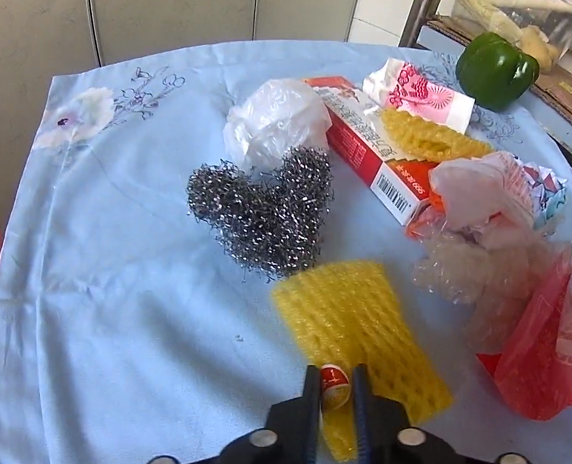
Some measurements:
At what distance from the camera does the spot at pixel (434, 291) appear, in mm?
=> 145 mm
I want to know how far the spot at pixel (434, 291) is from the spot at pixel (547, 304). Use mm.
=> 56 mm
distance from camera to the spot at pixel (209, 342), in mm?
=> 137 mm
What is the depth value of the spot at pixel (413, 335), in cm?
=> 14.3 cm
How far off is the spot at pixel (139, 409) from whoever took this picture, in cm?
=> 11.5 cm
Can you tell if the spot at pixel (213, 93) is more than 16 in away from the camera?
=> No
